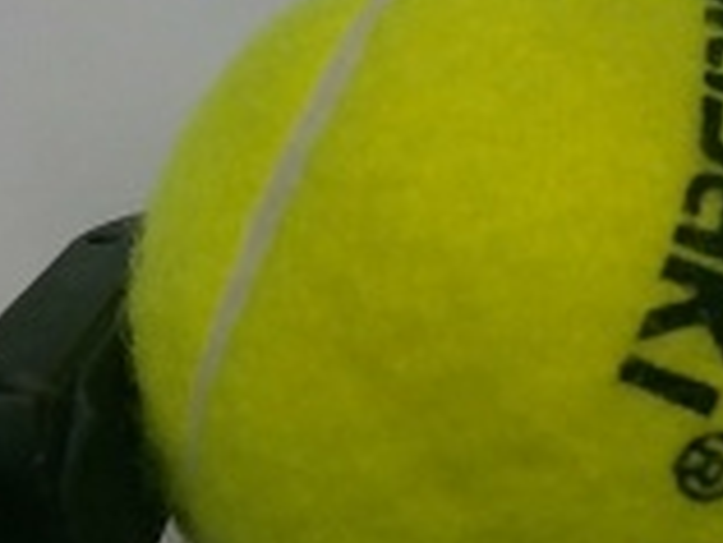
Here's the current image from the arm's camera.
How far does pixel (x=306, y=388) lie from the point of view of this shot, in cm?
Depth: 6.4cm.
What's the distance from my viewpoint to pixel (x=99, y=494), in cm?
7.7cm or so.
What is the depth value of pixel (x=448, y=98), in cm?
About 6.2cm from the camera.
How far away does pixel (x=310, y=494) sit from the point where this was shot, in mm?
That's 66mm.
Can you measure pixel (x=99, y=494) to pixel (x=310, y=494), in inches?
~0.8in
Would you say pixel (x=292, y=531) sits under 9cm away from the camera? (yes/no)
Yes.
